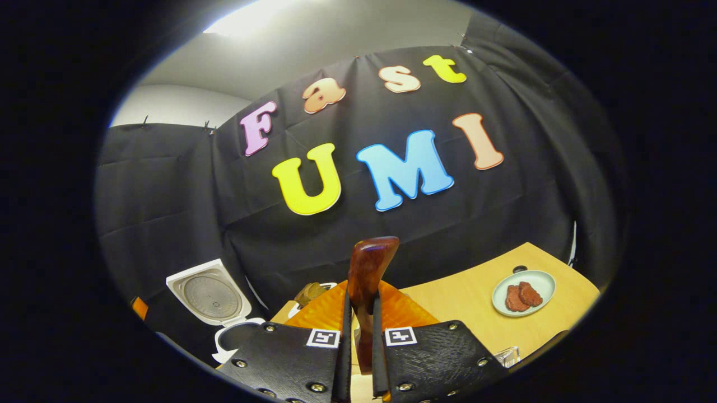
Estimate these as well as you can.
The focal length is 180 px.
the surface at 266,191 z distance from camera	0.880m.
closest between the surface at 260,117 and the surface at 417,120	The surface at 417,120.
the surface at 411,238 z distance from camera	0.790m.
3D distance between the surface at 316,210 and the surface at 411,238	0.466m.
